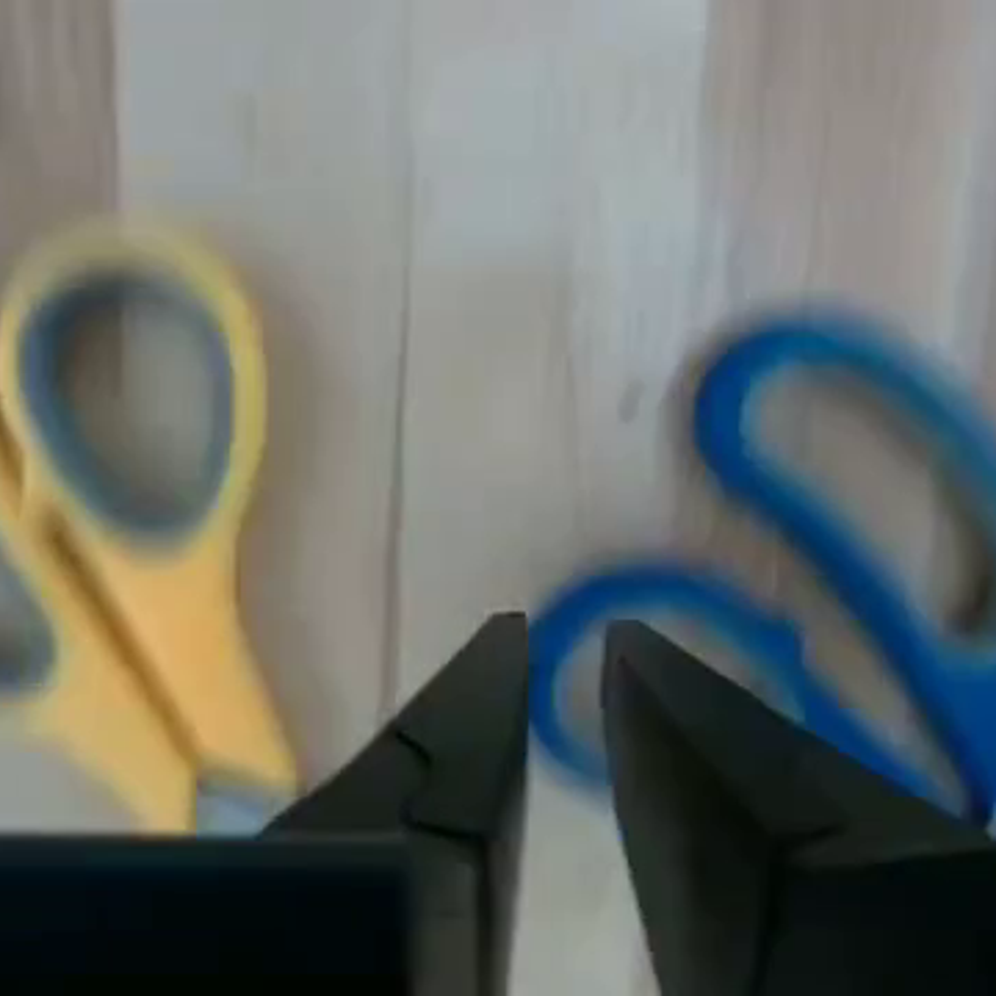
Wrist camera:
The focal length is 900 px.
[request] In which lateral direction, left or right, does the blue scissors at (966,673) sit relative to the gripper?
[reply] The lateral correction needed for the blue scissors at (966,673) is to the right.
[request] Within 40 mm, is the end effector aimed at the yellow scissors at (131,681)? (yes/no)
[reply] no
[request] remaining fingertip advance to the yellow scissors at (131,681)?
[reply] Along where the gripper points, the separation between its tips and the yellow scissors at (131,681) is 27 mm.
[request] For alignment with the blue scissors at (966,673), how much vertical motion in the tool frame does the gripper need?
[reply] In the gripper's frame, the blue scissors at (966,673) sits relative to its pointing line, up or down, at 20 mm down.
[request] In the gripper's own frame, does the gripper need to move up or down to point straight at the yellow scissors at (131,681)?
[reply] For pointing at the yellow scissors at (131,681), the required vertical shift in the tool frame is down.
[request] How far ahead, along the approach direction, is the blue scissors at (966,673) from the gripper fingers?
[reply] The axial distance from the jaws to the blue scissors at (966,673) is 28 mm.
